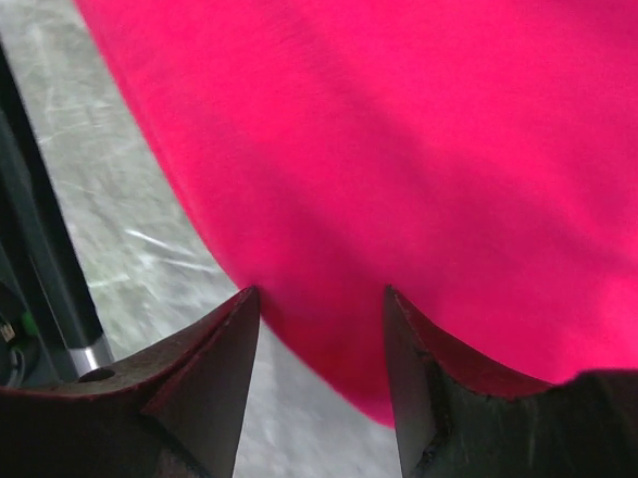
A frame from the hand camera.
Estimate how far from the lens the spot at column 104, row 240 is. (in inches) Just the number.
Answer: 6.3
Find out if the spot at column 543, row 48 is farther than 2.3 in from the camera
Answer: yes
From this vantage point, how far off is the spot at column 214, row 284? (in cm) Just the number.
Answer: 16.1
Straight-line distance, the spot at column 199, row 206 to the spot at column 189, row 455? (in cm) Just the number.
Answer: 8.5
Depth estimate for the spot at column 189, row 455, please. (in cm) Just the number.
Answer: 8.0
